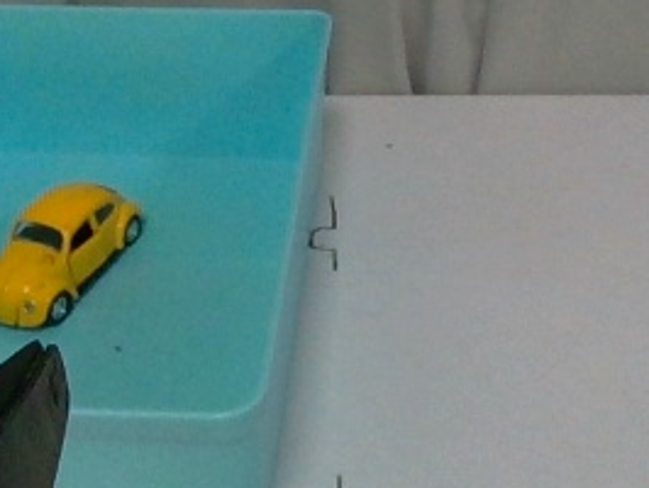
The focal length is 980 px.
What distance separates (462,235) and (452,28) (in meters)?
0.14

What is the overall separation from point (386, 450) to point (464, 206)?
0.20 metres

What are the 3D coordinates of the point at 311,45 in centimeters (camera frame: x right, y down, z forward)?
(-0.8, -11.3, 54.8)

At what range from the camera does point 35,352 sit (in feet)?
0.32

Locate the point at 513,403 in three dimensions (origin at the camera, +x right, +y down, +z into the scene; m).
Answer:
(0.086, 0.072, 0.451)

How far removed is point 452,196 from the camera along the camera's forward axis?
59.2 cm

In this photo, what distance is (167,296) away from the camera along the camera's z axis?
50.5cm

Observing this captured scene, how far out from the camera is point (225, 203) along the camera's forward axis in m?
0.57

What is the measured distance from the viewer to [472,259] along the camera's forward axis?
53.7cm

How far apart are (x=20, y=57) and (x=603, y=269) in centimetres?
35.6

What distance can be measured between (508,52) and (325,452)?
315 mm

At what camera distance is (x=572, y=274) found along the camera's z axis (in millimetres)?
527

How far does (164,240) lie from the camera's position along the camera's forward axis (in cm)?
54.5

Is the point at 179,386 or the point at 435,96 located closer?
the point at 179,386

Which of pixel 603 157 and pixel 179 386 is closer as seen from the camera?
pixel 179 386

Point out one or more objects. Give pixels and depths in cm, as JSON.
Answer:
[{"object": "teal plastic bin", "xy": [198, 484], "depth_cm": 33.5}]

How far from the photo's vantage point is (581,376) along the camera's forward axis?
0.46 metres
